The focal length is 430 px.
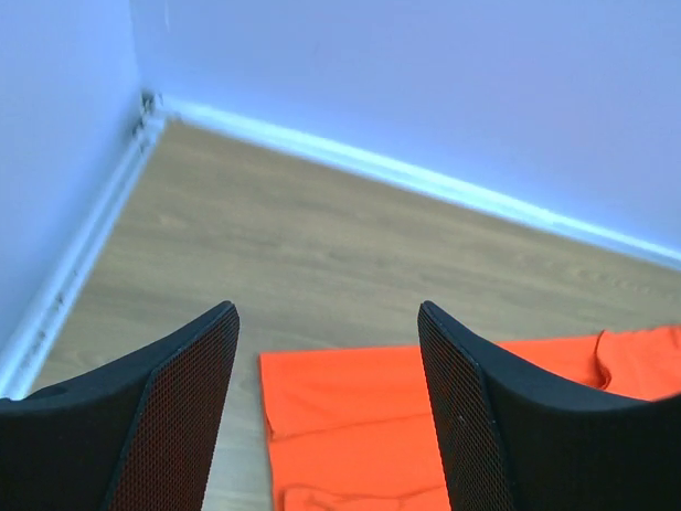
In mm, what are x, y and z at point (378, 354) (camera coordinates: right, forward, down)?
(40, 462, 107)

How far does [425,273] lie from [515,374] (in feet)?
1.53

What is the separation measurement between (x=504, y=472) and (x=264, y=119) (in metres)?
0.59

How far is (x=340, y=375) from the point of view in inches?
17.17

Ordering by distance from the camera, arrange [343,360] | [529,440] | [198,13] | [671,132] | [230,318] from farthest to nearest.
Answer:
[671,132]
[198,13]
[343,360]
[230,318]
[529,440]

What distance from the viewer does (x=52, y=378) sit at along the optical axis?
14.49 inches

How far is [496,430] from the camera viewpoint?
0.247 ft

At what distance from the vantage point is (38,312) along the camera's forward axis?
408 mm

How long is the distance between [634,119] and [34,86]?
2.105 feet

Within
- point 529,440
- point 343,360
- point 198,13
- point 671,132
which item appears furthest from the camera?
point 671,132

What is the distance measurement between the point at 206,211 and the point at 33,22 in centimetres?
22.4

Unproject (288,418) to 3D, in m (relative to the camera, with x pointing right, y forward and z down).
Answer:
(-0.048, 0.400, 0.152)

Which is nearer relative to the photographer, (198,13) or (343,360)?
(343,360)

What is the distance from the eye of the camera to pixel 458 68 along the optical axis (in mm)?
505

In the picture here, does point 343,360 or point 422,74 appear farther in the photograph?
point 422,74

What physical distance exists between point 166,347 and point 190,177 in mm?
452

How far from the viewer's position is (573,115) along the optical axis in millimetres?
534

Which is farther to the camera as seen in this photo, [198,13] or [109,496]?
[198,13]

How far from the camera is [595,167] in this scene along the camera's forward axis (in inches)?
23.46

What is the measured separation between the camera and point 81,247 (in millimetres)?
449

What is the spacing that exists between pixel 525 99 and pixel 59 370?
22.63 inches

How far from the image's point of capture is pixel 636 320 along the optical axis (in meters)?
0.61

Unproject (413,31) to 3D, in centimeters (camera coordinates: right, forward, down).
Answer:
(8.1, 47.5, -24.8)
